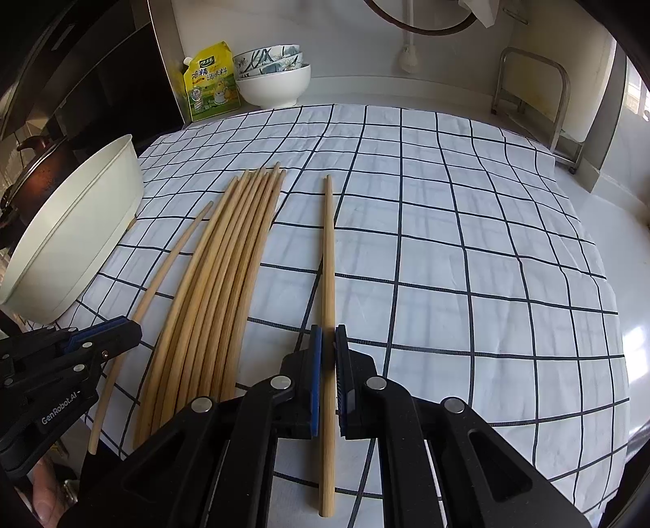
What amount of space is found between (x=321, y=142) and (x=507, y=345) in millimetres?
268

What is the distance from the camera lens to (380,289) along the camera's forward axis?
0.143 metres

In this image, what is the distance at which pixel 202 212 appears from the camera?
20.2 centimetres

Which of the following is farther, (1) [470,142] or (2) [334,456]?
(1) [470,142]

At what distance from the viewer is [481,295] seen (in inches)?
5.23

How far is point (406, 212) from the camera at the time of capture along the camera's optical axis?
17.9 cm

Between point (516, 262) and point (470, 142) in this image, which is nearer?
point (516, 262)

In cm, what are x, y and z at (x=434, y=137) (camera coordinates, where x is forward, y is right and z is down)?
(25.2, 13.3, -17.3)

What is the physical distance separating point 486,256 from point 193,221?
0.238 meters

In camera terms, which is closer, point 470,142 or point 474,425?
point 474,425

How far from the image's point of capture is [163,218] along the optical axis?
21.1cm

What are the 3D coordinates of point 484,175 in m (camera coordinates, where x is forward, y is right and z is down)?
(0.205, 0.164, -0.106)

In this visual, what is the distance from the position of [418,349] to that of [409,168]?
0.174m

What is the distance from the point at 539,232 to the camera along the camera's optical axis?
0.156 meters

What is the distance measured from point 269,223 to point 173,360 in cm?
11.6

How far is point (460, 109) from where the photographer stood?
1.136ft

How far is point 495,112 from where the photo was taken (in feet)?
1.135

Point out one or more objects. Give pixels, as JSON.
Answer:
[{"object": "dark pot", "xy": [37, 171]}]
